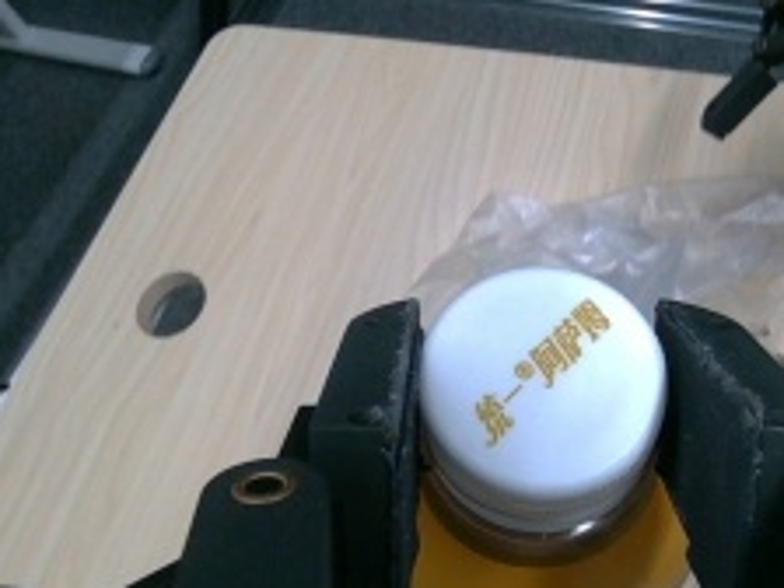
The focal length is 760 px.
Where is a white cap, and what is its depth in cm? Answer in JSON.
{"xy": [540, 355], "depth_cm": 9.3}
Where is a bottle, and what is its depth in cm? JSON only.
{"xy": [551, 565], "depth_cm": 10.1}
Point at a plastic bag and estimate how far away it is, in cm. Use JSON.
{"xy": [687, 239], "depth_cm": 43.4}
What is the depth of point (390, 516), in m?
0.076
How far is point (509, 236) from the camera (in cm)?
45.6
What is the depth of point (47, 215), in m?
1.463
